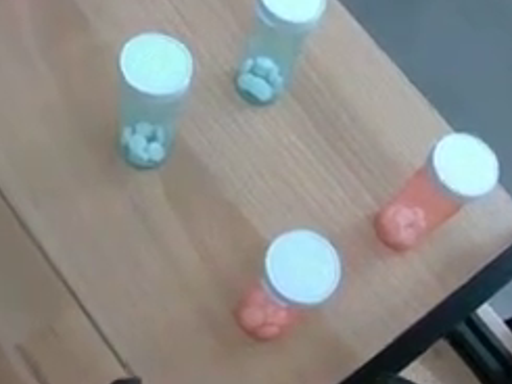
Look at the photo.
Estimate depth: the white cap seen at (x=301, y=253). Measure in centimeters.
Looks like 23.2 cm.
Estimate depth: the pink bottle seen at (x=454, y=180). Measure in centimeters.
Looks like 25.1 cm.
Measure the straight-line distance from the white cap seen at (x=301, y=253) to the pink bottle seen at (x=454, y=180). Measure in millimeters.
About 68 mm, straight-line.
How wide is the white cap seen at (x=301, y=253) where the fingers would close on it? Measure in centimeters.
Maybe 2.6 cm.
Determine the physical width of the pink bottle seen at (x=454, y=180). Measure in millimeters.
My estimate is 22 mm.
